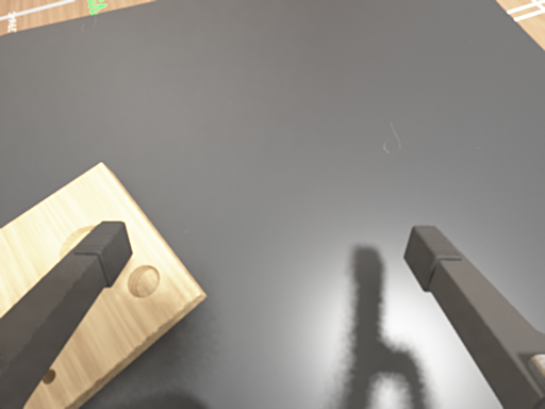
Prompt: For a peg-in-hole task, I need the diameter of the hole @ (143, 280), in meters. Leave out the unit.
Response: 0.013

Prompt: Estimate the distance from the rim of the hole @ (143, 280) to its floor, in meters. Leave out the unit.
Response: 0.009

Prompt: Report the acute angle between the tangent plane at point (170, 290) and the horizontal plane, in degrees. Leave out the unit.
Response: 0

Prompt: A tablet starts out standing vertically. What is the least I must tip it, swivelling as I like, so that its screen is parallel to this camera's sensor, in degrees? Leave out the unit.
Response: 66

